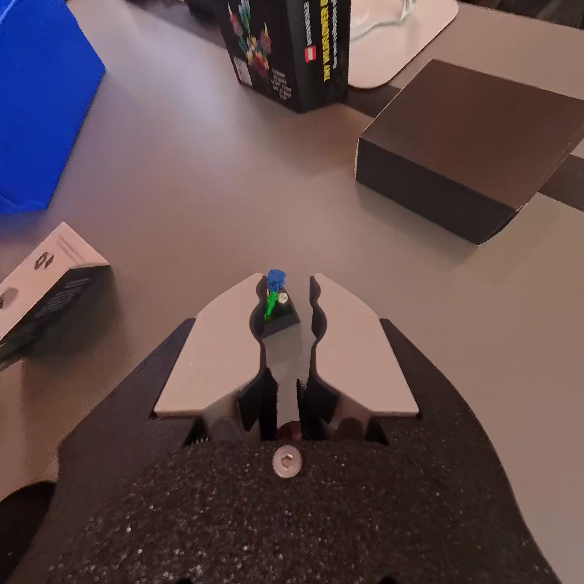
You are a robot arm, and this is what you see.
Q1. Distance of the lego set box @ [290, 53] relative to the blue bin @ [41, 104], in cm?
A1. 30.5

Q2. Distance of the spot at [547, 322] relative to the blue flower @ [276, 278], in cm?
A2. 19.0

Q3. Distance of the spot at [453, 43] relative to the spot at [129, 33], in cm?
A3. 49.4

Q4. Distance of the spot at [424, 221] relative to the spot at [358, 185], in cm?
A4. 7.0

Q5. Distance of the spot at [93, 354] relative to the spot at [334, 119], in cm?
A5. 33.9

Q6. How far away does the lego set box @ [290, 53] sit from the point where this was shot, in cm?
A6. 22.6

